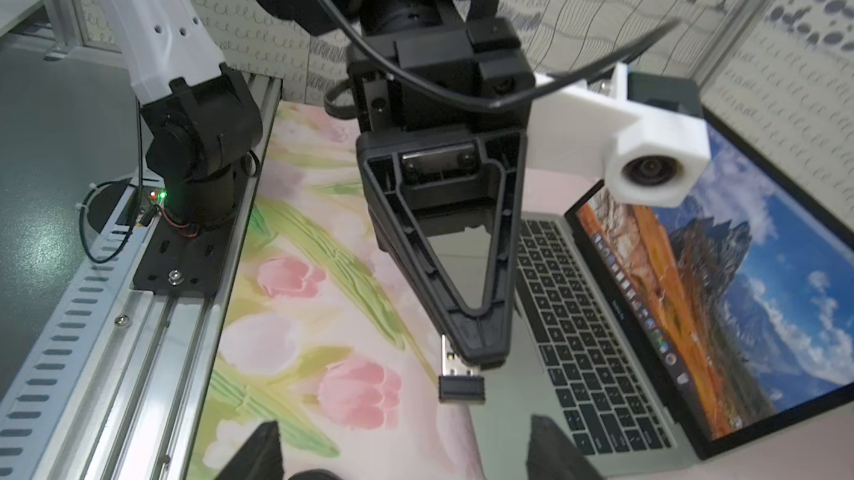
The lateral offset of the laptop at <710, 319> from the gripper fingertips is twelve inches right.
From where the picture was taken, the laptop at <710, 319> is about sixteen inches away.
